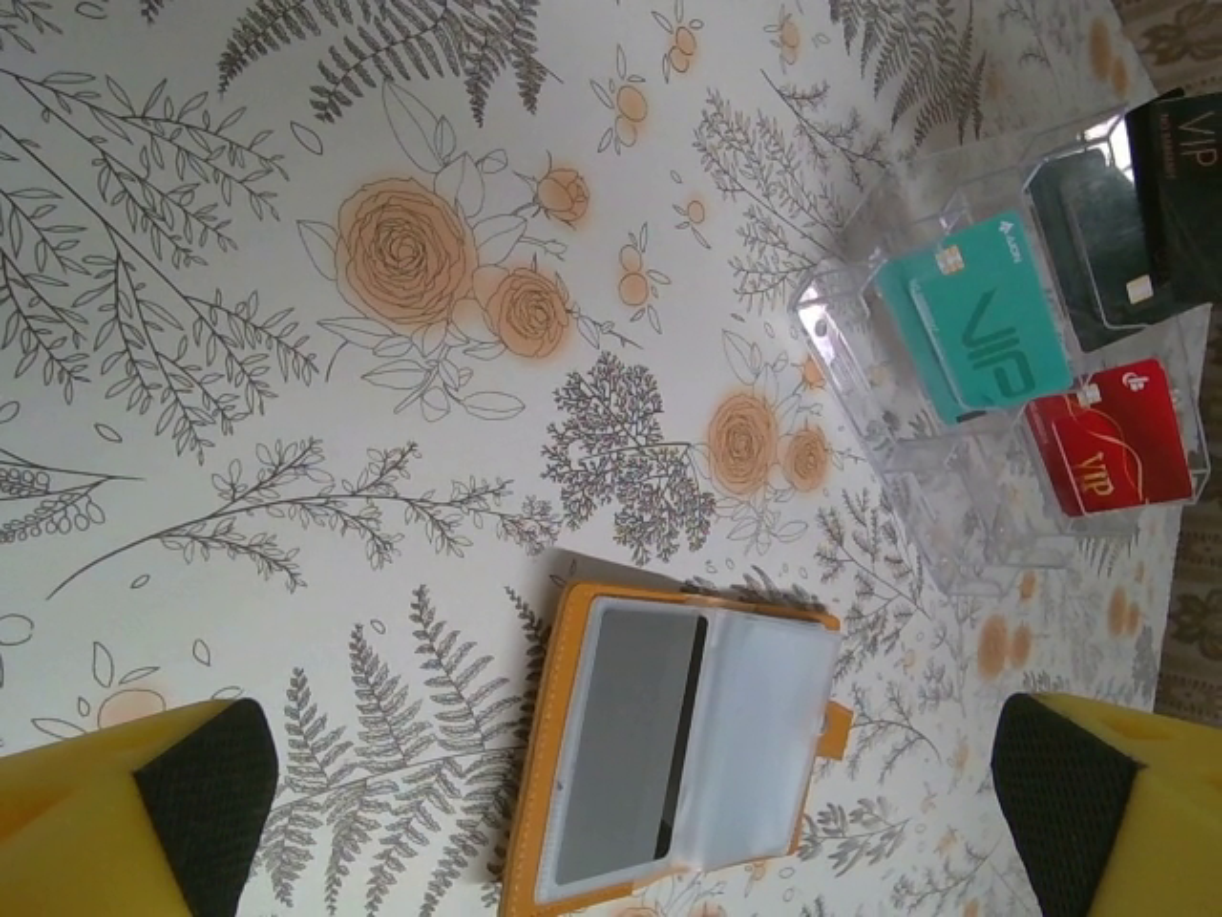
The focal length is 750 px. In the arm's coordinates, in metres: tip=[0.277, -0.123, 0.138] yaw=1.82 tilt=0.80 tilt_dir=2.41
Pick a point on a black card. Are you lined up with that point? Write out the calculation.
Black card: pixel (1098, 239)
Going straight down, the gripper lands at: (309, 583)
Error right in the image: about 0.280 m
Error up in the image: about 0.110 m
Image right, in the arm's axes = (cos(yaw), sin(yaw)) = (cos(1.82), sin(1.82)) = (-0.247, 0.969)
Image up, in the arm's axes = (-sin(yaw), cos(yaw)) = (-0.969, -0.247)
Move = error right * image right + error up * image up = 0.280 * (-0.247, 0.969) + 0.110 * (-0.969, -0.247) = (-0.176, 0.244) m
Target = tip + move = (0.277, -0.123) + (-0.176, 0.244) = (0.101, 0.121) m
Distance to move = sqrt((-0.176)^2 + 0.244^2) = 0.301 m
Lined up (within 0.02 m)? 0.301 >= 0.02, so no
